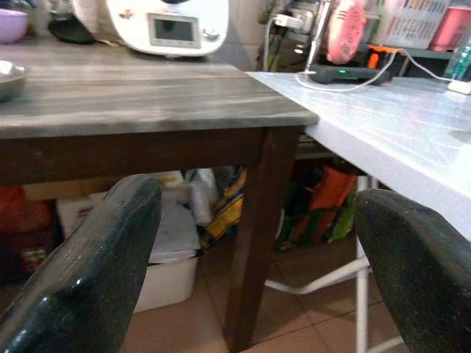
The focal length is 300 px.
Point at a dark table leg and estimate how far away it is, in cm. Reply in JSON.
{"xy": [268, 176], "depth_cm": 51.7}
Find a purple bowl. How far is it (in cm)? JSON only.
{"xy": [13, 21], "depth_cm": 65.0}
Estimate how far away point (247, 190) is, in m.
0.58
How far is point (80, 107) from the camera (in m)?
0.38
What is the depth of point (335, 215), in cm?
115.8
